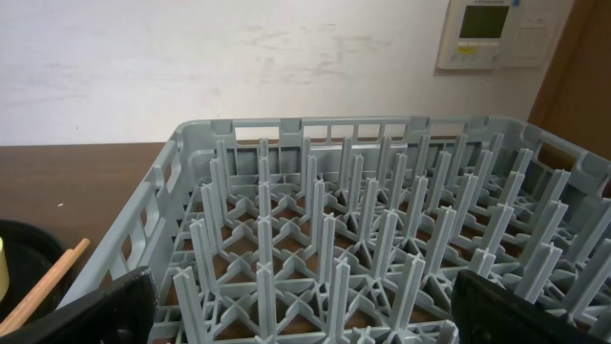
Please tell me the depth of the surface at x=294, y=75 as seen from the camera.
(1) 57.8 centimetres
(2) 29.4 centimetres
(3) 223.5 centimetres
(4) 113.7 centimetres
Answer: (1)
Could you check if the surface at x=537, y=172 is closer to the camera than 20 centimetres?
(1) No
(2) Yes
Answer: (1)
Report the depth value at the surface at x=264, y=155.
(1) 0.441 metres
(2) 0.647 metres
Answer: (1)
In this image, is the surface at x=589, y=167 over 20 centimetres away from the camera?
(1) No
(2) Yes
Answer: (2)
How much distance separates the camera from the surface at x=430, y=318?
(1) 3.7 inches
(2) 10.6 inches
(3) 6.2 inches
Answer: (2)
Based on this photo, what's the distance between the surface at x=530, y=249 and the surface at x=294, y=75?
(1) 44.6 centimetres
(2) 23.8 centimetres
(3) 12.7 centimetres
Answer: (1)
